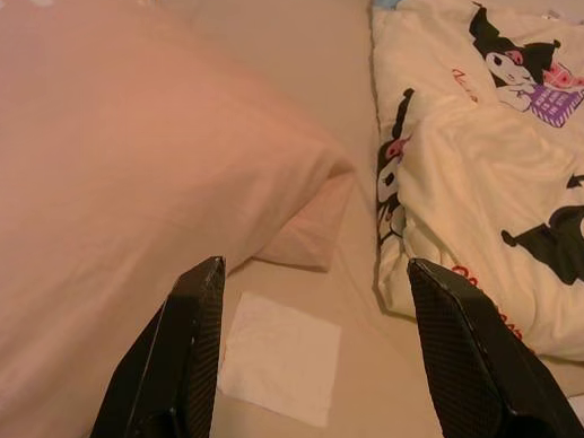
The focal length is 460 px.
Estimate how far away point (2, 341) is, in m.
0.286
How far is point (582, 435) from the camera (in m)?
0.065
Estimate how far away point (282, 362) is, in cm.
41.4
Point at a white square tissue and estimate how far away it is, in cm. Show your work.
Location: (281, 350)
Endpoints: (227, 340), (335, 377)
Apparent size = sqrt((335 - 227)^2 + (377 - 340)^2) = 114 px
Physical size ≈ 10.6 cm
Depth = focal length * physical size / apparent size = 460 * 10.6 / 114 = 42.8 cm
